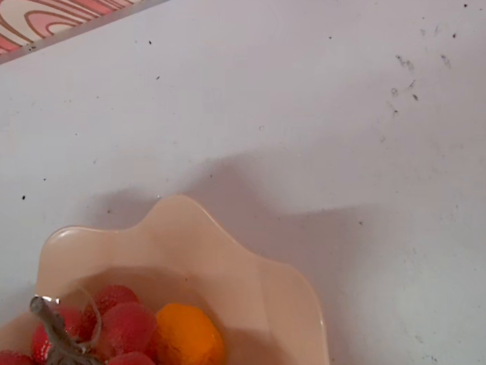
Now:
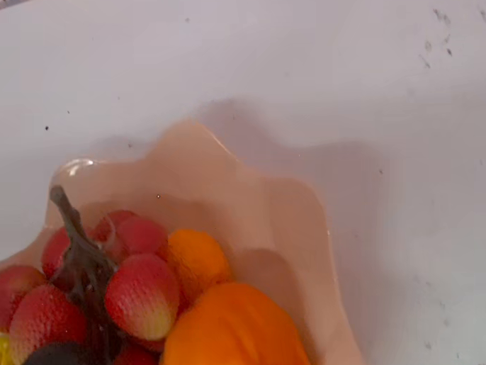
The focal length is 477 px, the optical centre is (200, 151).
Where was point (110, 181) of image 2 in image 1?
[97, 253]
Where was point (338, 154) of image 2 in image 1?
[317, 207]
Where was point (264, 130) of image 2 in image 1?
[243, 187]
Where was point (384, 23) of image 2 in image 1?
[350, 71]
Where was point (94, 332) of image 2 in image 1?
out of view
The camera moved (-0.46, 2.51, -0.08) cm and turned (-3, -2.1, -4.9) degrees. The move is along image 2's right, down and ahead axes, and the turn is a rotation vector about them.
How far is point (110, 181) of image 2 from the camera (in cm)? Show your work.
In image 1: (97, 253)
Lens distortion: small, but non-square pixels can throw off triangulation
Depth by eye ≈ 33.9 cm
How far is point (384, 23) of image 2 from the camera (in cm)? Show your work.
In image 1: (350, 71)
Lens distortion: small, but non-square pixels can throw off triangulation
Depth by eye ≈ 36.6 cm
